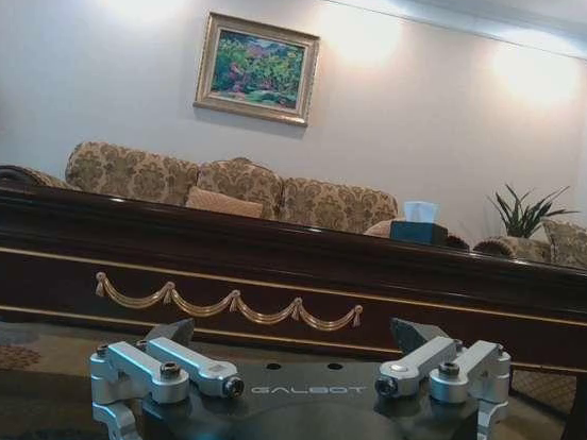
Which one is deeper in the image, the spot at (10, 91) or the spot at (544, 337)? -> spot at (10, 91)
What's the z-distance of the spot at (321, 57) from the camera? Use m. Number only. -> 3.10
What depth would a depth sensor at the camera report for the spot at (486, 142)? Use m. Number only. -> 3.31
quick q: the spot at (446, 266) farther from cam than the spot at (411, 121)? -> no
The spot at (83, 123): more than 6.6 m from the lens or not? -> no
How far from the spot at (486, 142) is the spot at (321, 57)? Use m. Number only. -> 1.43
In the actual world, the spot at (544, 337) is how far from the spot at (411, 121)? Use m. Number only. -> 2.59
